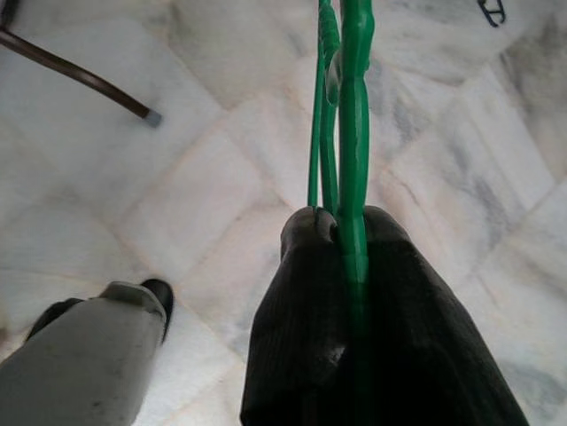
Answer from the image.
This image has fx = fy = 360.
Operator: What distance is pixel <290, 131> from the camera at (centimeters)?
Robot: 67.2
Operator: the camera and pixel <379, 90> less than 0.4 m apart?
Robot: No.
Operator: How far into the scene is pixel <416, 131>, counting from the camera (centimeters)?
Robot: 74.2
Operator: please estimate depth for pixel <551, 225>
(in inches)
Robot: 31.3
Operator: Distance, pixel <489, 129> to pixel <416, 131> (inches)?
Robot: 7.5
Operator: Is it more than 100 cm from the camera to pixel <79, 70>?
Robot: No.
